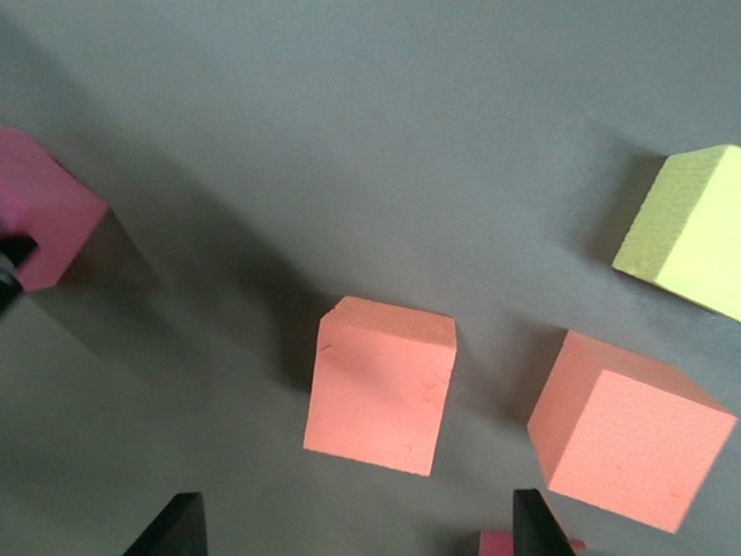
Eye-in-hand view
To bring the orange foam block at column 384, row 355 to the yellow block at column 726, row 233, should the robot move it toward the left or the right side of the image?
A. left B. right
B
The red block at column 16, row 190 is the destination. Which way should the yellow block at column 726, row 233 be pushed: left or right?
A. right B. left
B
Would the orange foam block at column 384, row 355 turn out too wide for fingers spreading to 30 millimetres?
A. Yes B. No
A
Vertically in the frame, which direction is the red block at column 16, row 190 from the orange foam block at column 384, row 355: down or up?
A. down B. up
B
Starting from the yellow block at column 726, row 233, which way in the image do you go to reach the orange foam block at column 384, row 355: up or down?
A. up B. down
B
